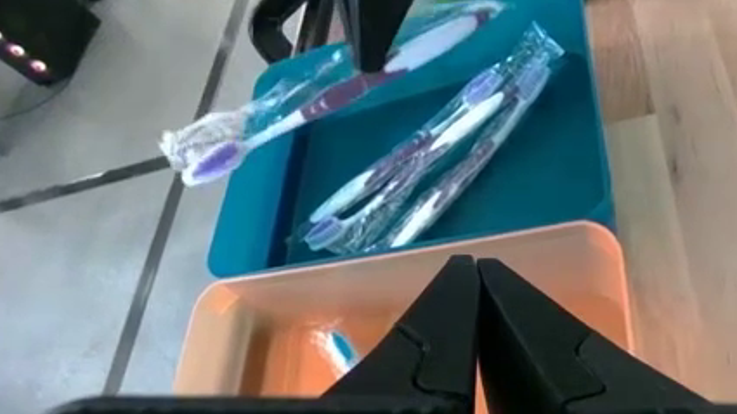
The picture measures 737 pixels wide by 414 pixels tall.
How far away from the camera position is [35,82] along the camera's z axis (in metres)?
3.50

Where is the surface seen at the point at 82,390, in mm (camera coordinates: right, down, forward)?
(-939, 607, 1958)

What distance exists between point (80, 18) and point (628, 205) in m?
3.90

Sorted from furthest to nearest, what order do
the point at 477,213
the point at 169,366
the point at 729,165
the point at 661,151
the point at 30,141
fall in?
the point at 30,141 → the point at 169,366 → the point at 477,213 → the point at 661,151 → the point at 729,165

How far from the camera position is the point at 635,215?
0.31m

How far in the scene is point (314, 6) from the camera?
571mm

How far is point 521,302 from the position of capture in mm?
82

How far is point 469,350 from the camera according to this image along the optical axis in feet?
0.22

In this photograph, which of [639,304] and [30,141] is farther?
[30,141]

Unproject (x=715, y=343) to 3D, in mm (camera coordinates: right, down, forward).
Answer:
(168, 67, 257)

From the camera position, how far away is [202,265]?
6.381 ft

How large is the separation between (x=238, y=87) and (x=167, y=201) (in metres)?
0.56

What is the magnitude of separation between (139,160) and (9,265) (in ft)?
2.56

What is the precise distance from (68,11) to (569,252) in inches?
153.39

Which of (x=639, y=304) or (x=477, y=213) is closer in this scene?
(x=639, y=304)

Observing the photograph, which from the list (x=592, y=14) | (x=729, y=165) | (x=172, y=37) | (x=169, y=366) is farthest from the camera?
(x=172, y=37)

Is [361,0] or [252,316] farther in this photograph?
[252,316]

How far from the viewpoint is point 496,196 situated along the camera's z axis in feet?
1.19

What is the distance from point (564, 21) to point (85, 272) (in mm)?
2336

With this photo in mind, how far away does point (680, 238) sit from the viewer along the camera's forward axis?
289 mm

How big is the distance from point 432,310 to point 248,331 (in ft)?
1.08

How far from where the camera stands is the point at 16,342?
7.646ft

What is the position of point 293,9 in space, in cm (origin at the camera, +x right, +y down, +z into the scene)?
(-7.5, -20.2, 57.8)
